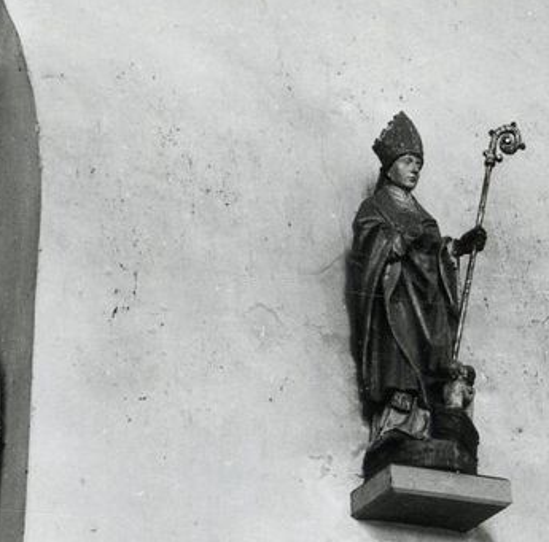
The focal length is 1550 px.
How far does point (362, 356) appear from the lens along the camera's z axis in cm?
585

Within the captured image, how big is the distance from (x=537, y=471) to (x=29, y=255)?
215cm

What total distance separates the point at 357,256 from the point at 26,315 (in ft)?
4.27

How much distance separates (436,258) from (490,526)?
40.9 inches

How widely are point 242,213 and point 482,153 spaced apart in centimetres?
122

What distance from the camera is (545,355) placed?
252 inches

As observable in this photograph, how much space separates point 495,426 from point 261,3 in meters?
1.99

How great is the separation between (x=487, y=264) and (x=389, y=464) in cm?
130

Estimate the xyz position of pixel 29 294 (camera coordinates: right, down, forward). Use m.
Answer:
(-0.84, 0.08, 5.42)

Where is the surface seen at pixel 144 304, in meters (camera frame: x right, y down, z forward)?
(-0.46, 0.12, 5.56)

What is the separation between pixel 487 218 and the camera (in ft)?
21.6

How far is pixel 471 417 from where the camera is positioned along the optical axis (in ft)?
19.9

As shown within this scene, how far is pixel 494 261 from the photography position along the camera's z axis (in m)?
6.51

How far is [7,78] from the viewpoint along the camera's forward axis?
5893 mm

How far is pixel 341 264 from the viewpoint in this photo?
611 centimetres

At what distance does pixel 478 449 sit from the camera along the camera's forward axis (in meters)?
5.97

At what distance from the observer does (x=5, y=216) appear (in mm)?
5834

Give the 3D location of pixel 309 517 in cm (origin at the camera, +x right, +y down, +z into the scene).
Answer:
(13, 88, 554)
